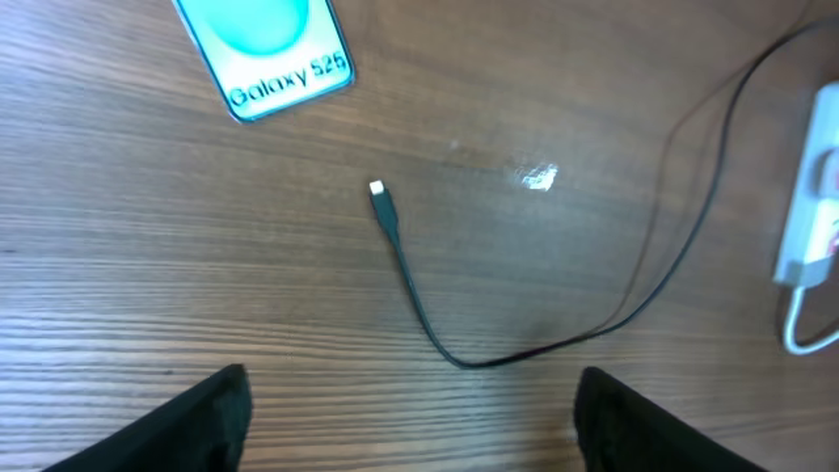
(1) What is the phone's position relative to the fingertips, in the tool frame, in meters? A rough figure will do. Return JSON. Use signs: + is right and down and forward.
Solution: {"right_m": -0.08, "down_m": -0.07, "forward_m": 0.17}
